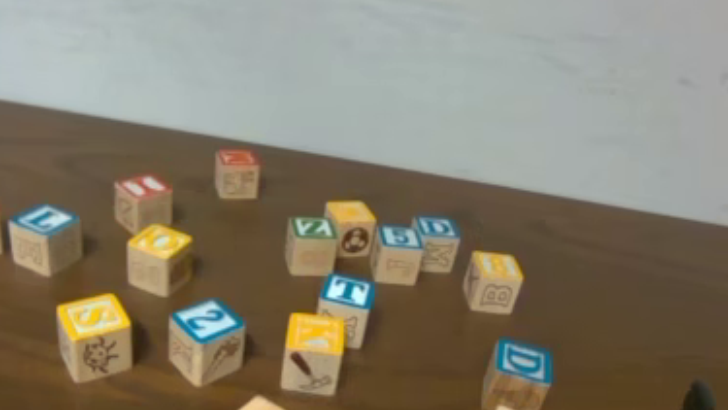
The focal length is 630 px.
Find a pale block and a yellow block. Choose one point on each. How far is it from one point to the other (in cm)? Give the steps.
Pale block: at (317, 333), depth ≈ 33.6 cm
Yellow block: at (94, 317), depth ≈ 31.8 cm
Gap across the image ≈ 11.2 cm
Depth gap = 33.6 - 31.8 = 1.8 cm
Total distance = √(gap across the image² + depth gap²) = √(11.2² + 1.8²) = 11.3 cm
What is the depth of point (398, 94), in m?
0.59
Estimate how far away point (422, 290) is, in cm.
44.7
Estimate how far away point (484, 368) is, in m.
0.39
